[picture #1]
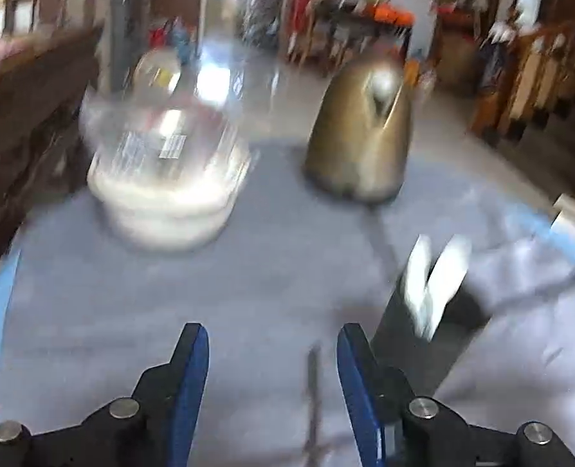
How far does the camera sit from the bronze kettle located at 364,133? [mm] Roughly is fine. 522
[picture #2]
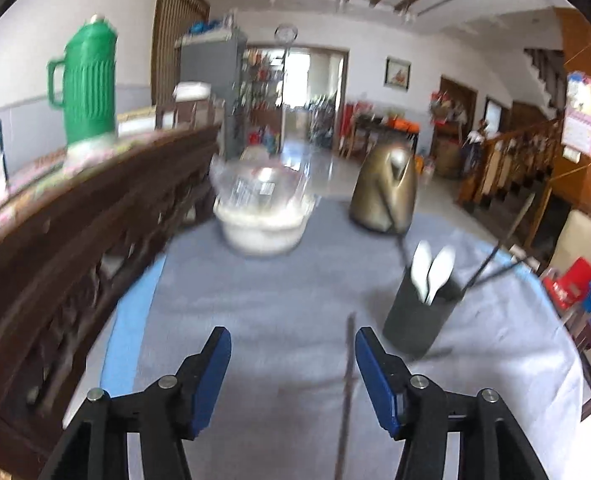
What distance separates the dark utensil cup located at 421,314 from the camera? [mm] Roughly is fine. 246
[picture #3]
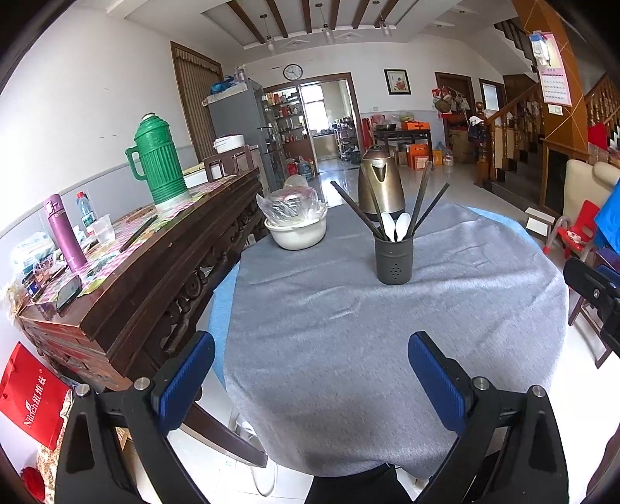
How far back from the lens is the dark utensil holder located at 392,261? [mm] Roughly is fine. 439
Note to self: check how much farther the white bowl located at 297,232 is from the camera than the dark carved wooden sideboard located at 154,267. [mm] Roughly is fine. 245
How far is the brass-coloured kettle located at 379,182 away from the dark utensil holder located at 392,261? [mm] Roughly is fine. 343
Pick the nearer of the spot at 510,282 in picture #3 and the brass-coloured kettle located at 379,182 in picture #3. spot at 510,282 in picture #3
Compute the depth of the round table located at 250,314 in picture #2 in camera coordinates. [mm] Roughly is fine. 338
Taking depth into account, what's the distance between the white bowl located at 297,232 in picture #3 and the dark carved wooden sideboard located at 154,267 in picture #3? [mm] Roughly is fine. 369
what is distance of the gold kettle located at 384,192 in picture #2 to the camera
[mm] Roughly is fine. 520
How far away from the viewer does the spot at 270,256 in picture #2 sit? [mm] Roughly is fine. 461
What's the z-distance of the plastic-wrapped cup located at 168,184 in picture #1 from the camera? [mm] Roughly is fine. 375
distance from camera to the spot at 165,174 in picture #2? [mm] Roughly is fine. 502
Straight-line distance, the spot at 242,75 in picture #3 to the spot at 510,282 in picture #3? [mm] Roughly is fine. 3315
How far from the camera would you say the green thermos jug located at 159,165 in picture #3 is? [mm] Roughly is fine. 581
